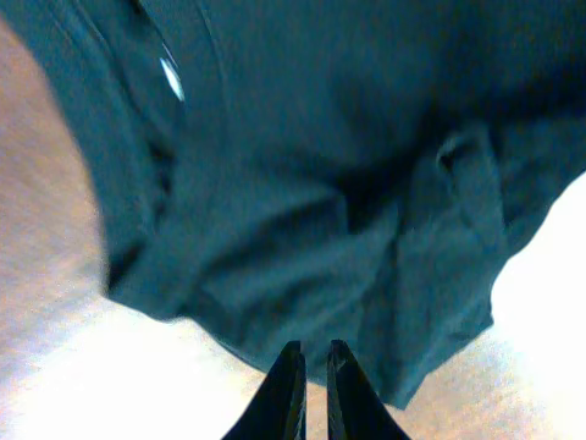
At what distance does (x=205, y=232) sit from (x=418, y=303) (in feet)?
0.35

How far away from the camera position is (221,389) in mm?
198

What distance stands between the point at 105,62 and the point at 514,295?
0.22 m

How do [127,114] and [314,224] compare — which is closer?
[127,114]

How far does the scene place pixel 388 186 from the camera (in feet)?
0.58

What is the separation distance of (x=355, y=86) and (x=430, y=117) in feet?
0.12

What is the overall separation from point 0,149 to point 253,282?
11.0 centimetres

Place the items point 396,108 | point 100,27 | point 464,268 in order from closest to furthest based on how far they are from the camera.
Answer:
point 100,27 < point 396,108 < point 464,268

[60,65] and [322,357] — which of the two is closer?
[60,65]

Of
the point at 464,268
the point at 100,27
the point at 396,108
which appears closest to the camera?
the point at 100,27

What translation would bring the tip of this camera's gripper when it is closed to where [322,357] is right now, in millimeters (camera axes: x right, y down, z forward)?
(10, 35, 104)

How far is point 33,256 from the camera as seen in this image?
0.550ft

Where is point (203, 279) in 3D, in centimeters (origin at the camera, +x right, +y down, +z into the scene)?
(-4.0, 2.6, 17.9)

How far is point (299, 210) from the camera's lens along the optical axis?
0.18 meters

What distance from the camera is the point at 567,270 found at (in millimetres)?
205

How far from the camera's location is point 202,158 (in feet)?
0.54

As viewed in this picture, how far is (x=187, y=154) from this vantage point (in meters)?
0.16

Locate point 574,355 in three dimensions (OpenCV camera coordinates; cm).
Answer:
(16.8, 8.1, 22.4)

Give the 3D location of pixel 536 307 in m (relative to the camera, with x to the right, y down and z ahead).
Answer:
(0.135, 0.048, 0.209)

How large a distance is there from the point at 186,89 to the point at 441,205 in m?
0.12

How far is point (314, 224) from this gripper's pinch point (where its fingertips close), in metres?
0.09

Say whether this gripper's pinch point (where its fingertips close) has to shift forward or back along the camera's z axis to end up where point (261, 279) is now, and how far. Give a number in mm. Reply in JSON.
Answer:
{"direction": "forward", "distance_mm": 88}

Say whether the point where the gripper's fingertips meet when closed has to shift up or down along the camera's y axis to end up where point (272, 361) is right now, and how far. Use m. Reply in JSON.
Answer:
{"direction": "down", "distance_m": 0.035}

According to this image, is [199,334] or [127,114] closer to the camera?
[127,114]

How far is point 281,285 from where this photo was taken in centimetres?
18.5

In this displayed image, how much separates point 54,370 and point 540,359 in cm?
25.5

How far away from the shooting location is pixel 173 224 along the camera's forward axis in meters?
0.17
